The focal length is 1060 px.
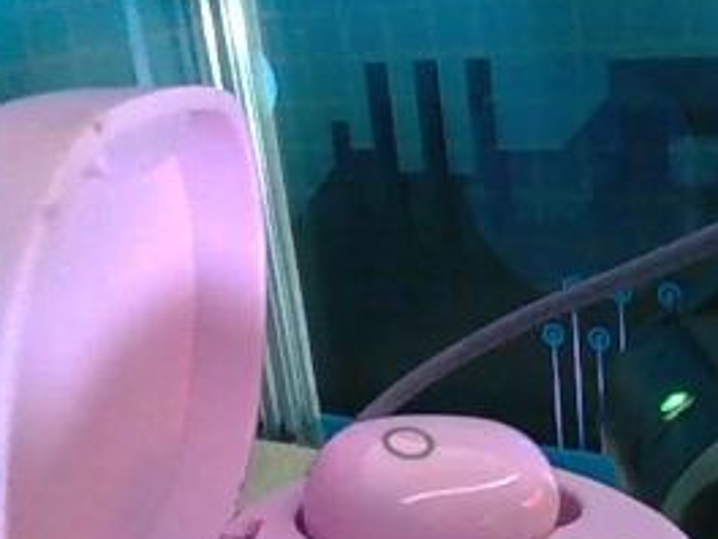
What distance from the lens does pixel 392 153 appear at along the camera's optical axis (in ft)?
2.699

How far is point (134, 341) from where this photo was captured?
8.4cm

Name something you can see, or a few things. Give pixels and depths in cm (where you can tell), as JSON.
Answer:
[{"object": "seated earbud", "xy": [428, 491], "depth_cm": 7.9}, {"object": "lid", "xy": [33, 423]}]

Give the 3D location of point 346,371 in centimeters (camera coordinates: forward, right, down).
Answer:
(92.5, -0.9, 8.9)

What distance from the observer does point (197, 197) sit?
89mm

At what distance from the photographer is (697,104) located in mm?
684

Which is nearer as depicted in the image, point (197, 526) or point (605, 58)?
point (197, 526)

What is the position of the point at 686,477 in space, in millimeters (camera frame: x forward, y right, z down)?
(210, 67, 43)

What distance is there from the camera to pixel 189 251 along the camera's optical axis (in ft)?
0.302

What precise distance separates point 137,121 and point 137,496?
0.033m

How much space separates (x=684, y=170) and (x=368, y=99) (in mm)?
248

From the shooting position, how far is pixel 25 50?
72.0 cm

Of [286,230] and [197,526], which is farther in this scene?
[286,230]

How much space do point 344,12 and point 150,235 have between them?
74.4cm

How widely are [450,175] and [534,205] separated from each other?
70 mm

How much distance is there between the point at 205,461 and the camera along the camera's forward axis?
9.3 centimetres

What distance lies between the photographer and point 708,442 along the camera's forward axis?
210 millimetres

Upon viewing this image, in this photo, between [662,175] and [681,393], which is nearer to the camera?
[681,393]
